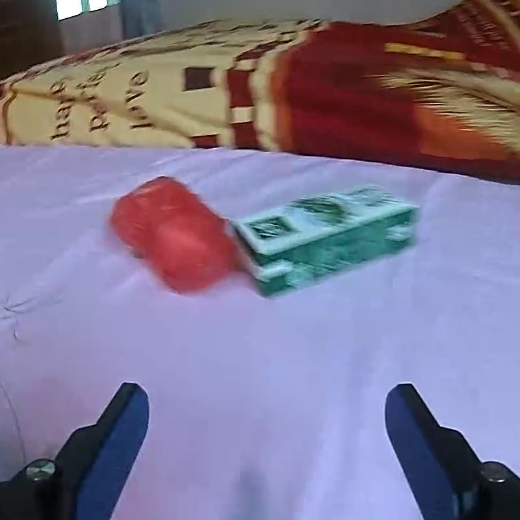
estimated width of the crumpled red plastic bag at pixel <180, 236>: 6.0cm
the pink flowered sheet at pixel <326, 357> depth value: 22.9cm
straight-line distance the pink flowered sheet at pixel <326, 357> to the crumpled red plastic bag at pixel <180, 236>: 12.8cm
